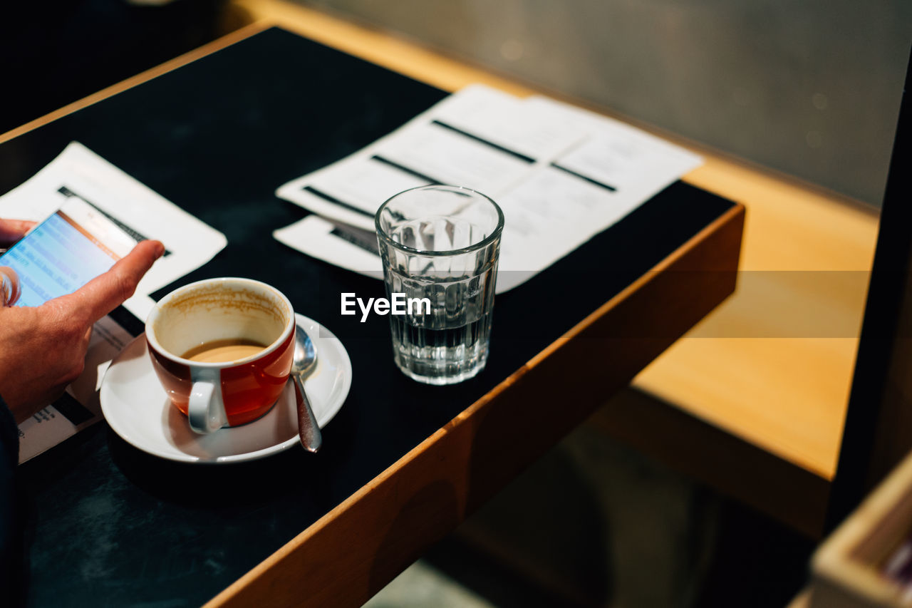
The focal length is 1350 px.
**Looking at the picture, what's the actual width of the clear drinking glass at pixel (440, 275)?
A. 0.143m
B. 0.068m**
B

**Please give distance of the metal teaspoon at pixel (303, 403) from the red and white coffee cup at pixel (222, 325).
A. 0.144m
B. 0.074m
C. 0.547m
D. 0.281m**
B

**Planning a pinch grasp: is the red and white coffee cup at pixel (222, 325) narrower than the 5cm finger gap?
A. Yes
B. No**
B

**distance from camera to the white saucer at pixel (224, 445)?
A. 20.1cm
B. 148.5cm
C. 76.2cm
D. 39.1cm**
C

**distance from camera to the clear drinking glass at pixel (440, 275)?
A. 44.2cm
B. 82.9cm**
B

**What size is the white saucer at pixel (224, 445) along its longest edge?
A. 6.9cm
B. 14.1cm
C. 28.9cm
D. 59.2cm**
B

